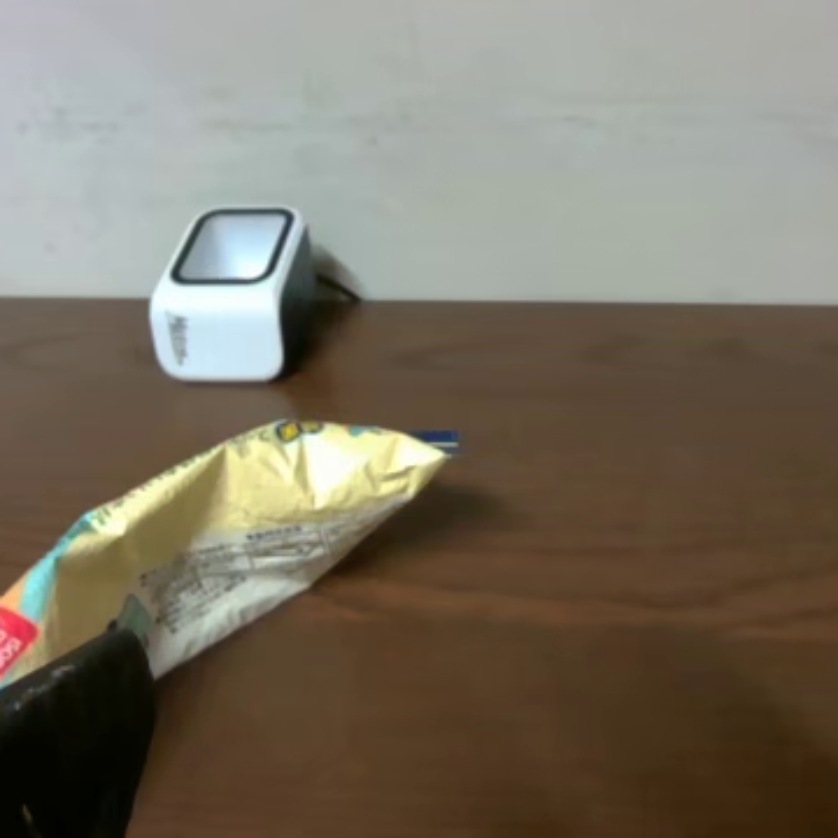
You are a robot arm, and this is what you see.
- the snack packet side-to-side offset from the fingertips: 13cm left
- approach-axis distance from fingertips to the snack packet: 16cm
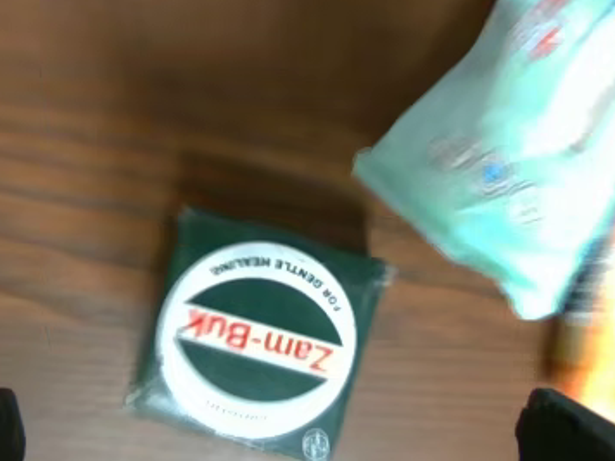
- the teal pouch at (500,164) side-to-side offset from the fingertips: 7cm right
- approach-axis distance from fingertips to the teal pouch at (500,164): 8cm
